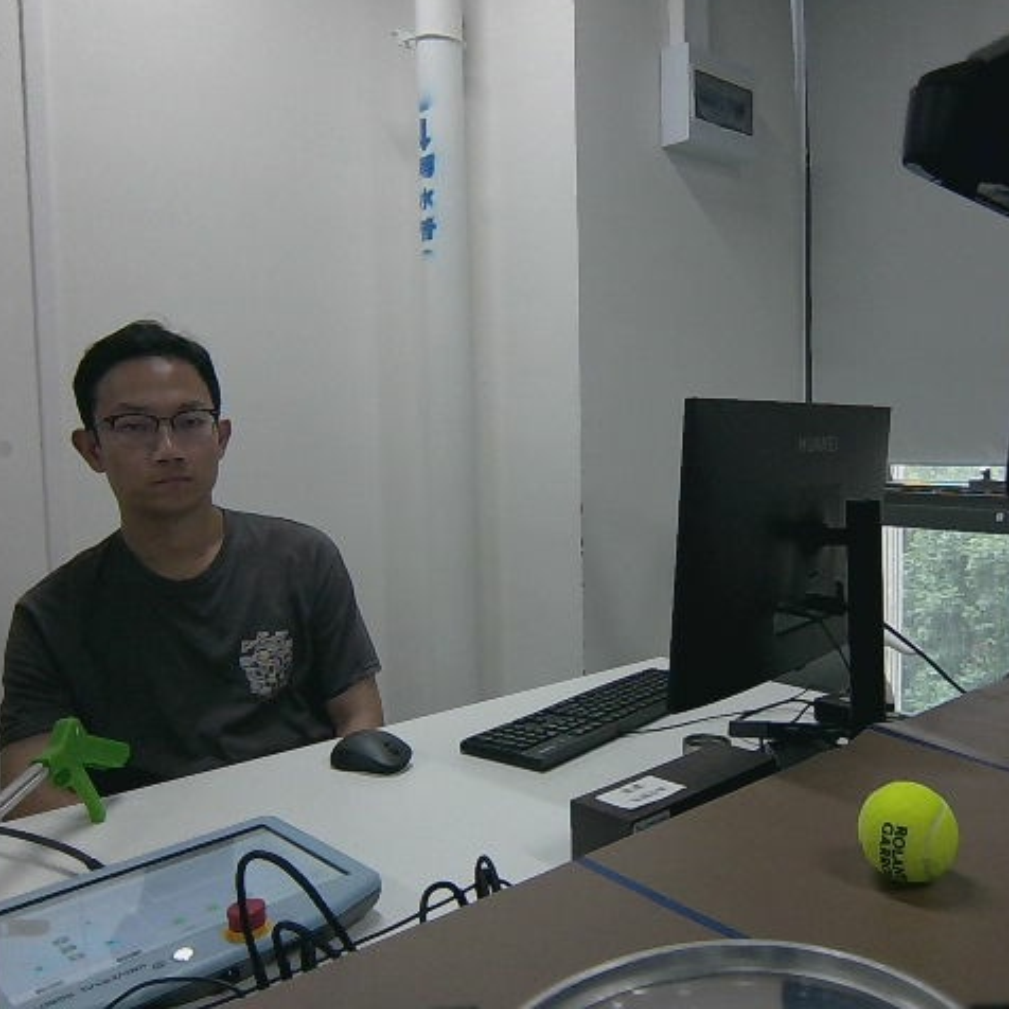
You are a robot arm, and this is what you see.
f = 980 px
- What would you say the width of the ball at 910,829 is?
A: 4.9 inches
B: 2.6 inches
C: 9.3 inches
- B
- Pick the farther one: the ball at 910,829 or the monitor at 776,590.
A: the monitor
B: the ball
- A
